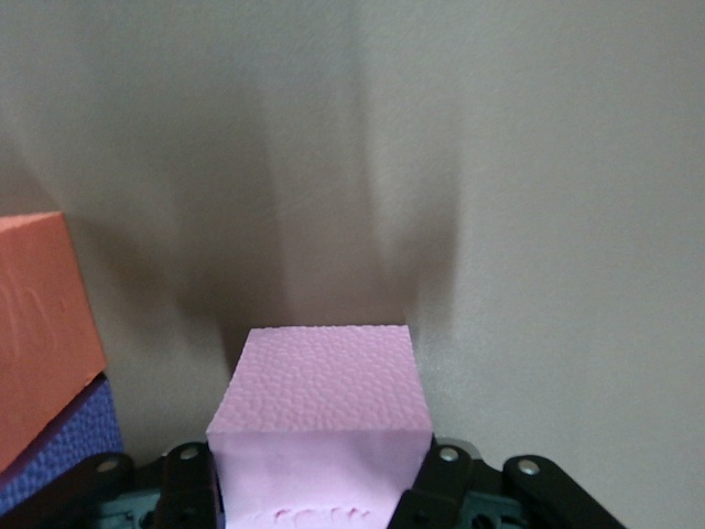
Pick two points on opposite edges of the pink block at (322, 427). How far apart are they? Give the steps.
Real size ~ 5.8 cm
Edge pixels: (208, 427), (431, 427)
Size in pixels = 431 - 208 = 223 px
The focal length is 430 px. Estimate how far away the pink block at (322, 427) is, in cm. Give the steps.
Distance = focal length * real size / size in pixels = 430 * 5.8 / 223 = 11.2 cm
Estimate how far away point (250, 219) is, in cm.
15.1
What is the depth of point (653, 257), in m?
0.16
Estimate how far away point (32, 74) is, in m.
0.14
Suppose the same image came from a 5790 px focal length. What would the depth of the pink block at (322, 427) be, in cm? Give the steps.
Distance = focal length * real size / size in pixels = 5790 * 5.8 / 223 = 150.6 cm
